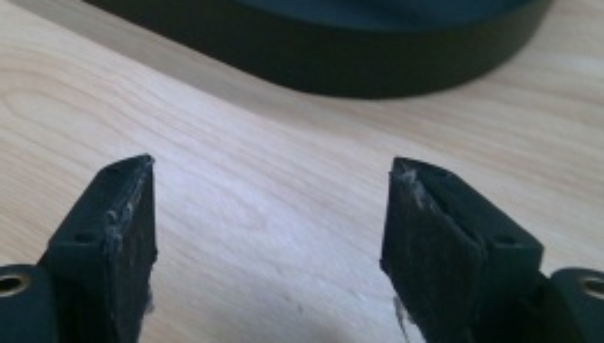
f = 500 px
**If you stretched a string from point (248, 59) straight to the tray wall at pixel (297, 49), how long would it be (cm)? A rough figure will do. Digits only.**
2

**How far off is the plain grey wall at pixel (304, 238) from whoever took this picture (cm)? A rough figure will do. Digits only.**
Not found

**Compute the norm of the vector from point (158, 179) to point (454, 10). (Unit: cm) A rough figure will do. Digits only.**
13

